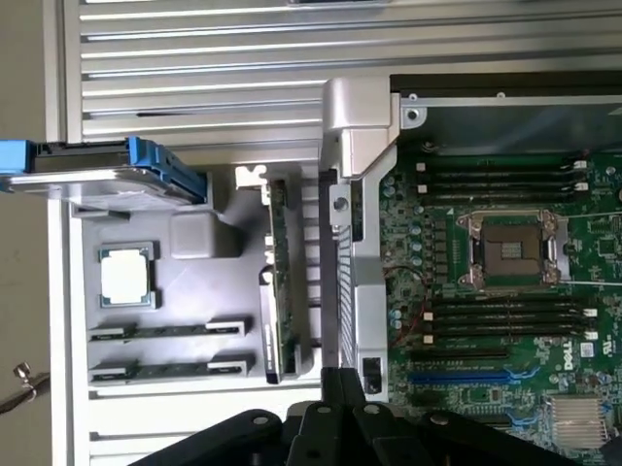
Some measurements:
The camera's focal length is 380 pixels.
[INFO] distance from camera to the processor chip at (x=125, y=274): 0.356 m
[INFO] Distance (the grey parts tray at (x=195, y=292), the blue bracket at (x=144, y=152)): 0.180 m
[INFO] the computer case wall at (x=354, y=243) z distance from camera: 0.228 m
[INFO] nearest to cam (the thin green ram at (x=279, y=286)|the point at (x=178, y=39)): the thin green ram at (x=279, y=286)
[INFO] sensor-to-grey parts tray at (x=195, y=292) distance: 0.369 m
